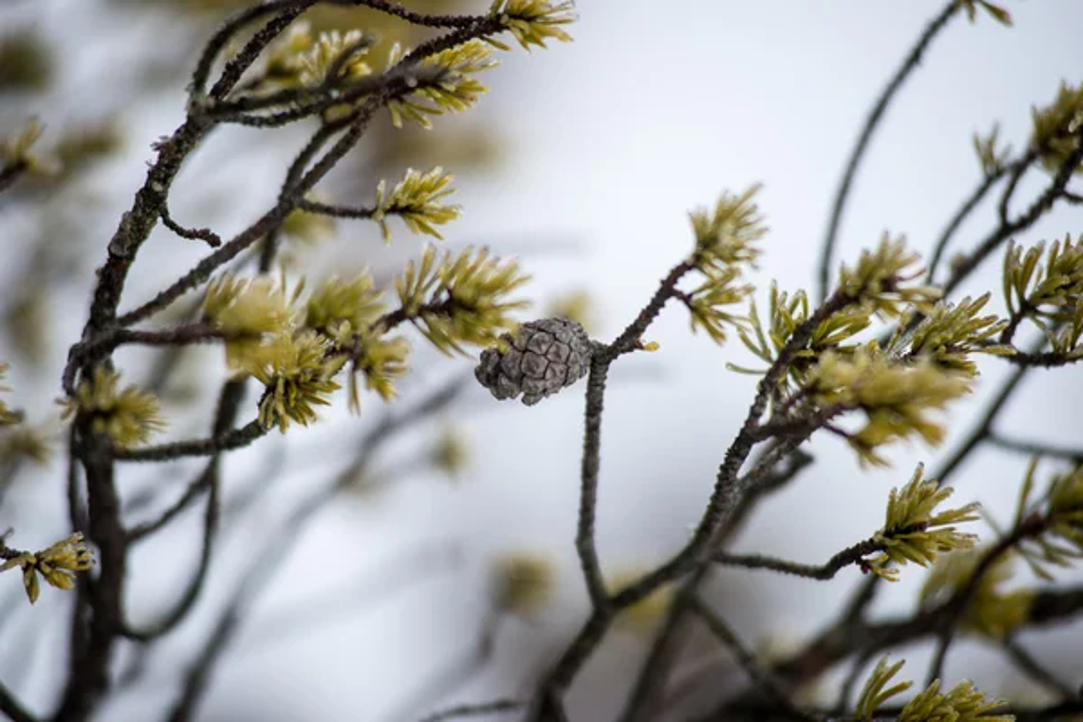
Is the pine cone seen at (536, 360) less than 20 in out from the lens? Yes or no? Yes.
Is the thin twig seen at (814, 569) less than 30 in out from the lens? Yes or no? Yes.
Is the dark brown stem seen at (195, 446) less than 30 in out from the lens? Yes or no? Yes.
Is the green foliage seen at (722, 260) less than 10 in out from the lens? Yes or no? No.
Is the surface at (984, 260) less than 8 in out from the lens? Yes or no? No.
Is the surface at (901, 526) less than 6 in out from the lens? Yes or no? No.
